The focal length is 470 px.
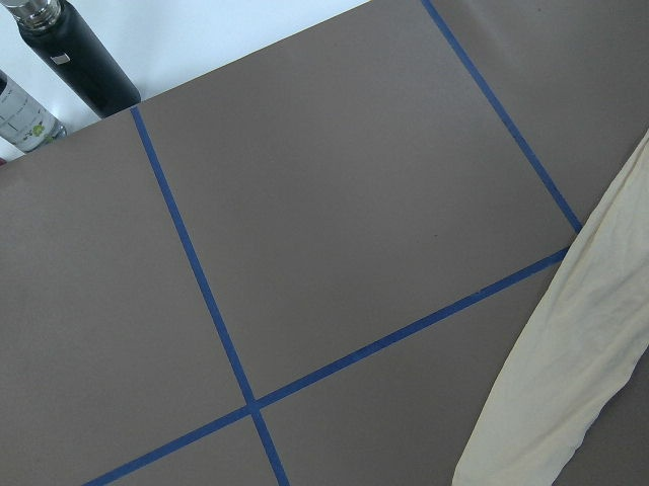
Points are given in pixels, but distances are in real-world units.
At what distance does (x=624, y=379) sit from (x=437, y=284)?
20.3cm

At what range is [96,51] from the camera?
593 mm

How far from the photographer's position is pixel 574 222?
1.708 feet

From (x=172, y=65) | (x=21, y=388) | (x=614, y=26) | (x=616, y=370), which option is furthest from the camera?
(x=172, y=65)

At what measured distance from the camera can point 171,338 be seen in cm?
51.4

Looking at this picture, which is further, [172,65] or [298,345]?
[172,65]

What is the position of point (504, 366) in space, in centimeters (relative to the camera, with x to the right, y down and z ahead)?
(18.3, 12.3, 48.2)

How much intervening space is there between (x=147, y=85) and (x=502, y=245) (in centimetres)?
53.6

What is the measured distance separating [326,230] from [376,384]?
176 millimetres

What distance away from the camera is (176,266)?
21.13 inches

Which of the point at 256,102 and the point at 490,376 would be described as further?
the point at 256,102

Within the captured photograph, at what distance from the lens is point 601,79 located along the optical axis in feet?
1.858

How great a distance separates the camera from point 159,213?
55.7 centimetres

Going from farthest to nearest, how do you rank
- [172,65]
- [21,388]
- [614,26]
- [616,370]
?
1. [172,65]
2. [614,26]
3. [21,388]
4. [616,370]

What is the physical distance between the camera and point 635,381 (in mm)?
472

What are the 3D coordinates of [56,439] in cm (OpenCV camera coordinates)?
(-28.2, 20.4, 49.2)

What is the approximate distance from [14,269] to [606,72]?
29.26 inches

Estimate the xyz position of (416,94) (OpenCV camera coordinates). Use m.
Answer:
(0.112, -0.186, 0.578)

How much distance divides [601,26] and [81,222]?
2.238 ft

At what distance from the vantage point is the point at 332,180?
55.4cm

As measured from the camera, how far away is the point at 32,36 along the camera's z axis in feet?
1.772

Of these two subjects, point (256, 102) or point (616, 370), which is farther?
point (256, 102)

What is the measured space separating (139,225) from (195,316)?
0.131 metres
